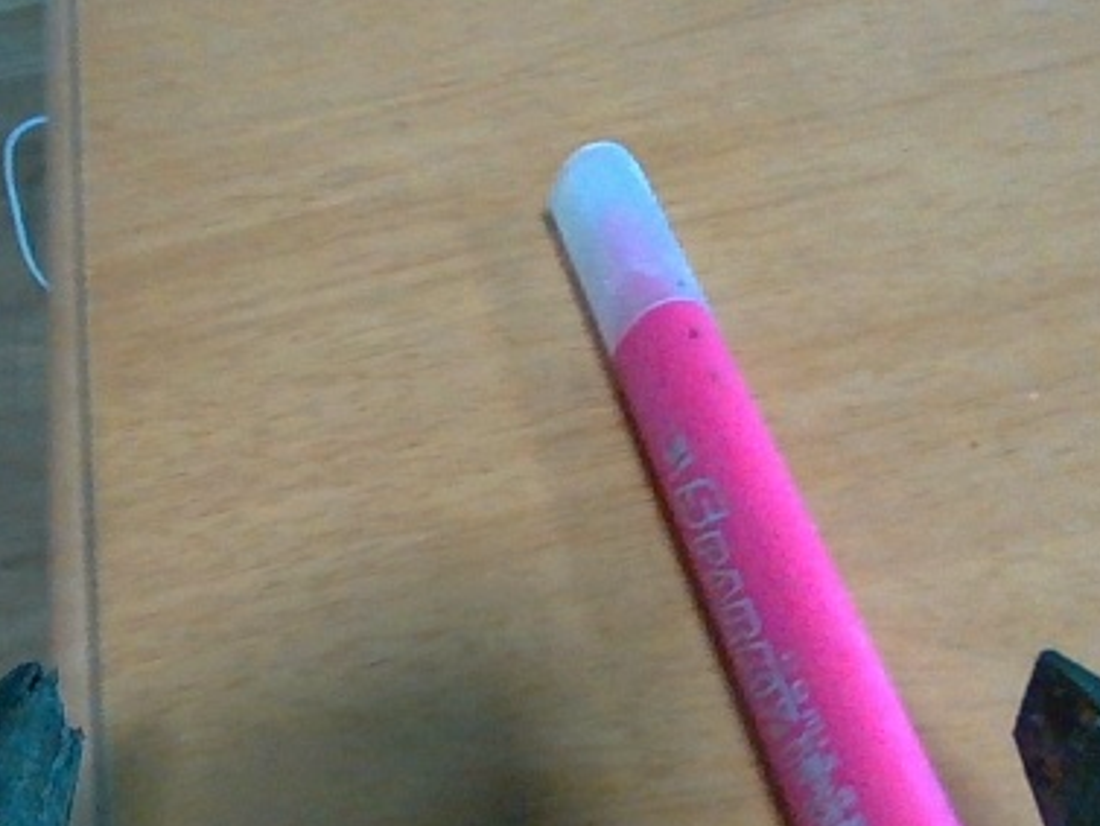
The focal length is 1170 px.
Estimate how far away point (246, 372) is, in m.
0.188
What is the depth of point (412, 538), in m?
0.164
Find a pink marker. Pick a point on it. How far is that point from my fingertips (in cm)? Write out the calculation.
Where the fingertips would meet: at (517, 725), depth ~ 10.2 cm
Pink marker: at (774, 623), depth ~ 13.4 cm
Ahead = object depth - fingertip depth = 13.4 - 10.2 = 3.2 cm
Right of the fingertips ~ 3.2 cm
Down from the fingertips ~ -0.5 cm
Total distance = sqrt(ahead**2 + right**2 + down**2) = sqrt(3.2**2 + 3.2**2 + (-0.5)**2) = 4.6 cm
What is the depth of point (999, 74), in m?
0.203
